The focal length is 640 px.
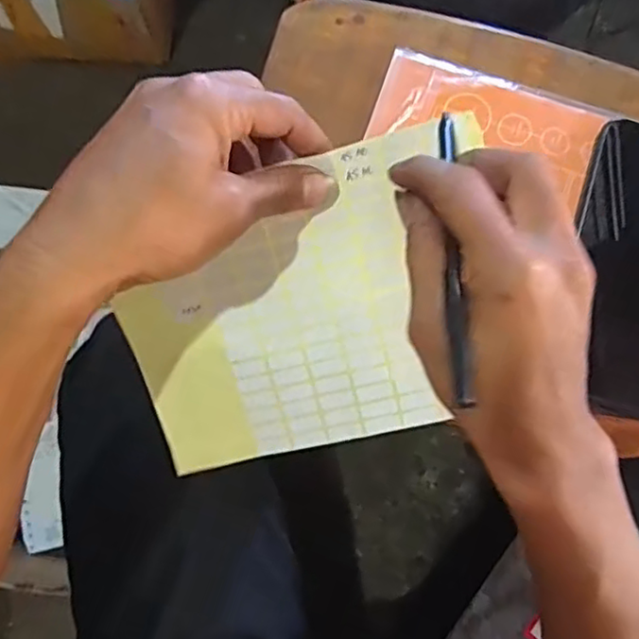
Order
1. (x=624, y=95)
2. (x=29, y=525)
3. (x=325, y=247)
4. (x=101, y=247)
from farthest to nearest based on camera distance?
(x=29, y=525) > (x=624, y=95) > (x=325, y=247) > (x=101, y=247)

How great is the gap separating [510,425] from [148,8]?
802mm

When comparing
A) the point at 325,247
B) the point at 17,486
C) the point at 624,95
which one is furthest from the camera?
the point at 624,95

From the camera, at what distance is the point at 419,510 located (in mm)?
780

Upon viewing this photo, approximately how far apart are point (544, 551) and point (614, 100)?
280 millimetres

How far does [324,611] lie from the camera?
2.534 ft

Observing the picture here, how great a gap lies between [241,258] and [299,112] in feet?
0.28

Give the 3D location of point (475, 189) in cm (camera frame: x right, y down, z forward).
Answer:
(6.4, -5.2, 25.8)

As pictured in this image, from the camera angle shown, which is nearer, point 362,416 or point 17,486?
point 17,486

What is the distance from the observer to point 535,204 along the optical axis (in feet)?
0.87

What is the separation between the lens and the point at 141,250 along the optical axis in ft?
0.84

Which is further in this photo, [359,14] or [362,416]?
[359,14]

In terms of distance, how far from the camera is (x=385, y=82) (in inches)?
15.80

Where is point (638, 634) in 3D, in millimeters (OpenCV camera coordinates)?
(141, 139, 263)

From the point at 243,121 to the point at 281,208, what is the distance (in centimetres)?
4.4

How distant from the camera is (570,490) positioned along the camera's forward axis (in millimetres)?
262

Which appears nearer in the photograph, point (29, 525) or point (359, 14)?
point (359, 14)

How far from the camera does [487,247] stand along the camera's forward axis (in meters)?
0.25

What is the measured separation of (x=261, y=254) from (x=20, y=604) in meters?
0.65

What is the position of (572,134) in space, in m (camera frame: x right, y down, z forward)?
(0.155, -0.112, 0.389)

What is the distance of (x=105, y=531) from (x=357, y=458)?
38.4 centimetres

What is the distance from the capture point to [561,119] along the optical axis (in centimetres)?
39.2

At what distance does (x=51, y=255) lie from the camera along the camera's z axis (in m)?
0.25
